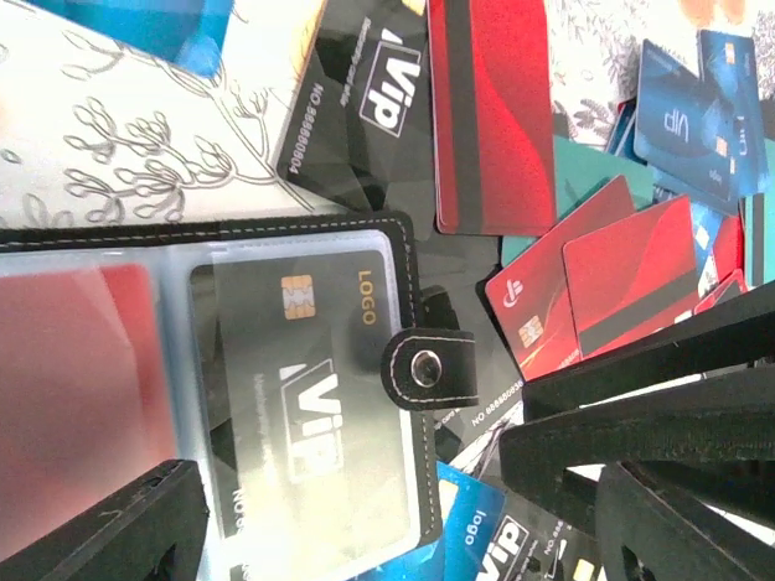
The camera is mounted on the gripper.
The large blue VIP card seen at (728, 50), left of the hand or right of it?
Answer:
Right
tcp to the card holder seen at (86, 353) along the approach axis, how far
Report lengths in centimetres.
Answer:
Approx. 2.0 cm
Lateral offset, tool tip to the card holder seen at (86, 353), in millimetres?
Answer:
64 mm to the left
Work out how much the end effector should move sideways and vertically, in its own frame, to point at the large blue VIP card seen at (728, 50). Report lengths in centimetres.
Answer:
17.3 cm to the right, then 7.1 cm up
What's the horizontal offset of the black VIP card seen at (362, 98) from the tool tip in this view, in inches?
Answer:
0.5 in to the left
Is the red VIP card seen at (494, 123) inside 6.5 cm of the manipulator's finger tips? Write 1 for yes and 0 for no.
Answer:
0
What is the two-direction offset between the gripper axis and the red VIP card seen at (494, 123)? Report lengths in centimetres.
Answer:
3.1 cm to the right, then 4.7 cm up
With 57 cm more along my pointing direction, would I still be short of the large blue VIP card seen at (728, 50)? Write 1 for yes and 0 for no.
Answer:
0
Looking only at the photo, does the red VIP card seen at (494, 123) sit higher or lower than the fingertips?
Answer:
Higher
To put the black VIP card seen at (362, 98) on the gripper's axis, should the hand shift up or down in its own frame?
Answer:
Up
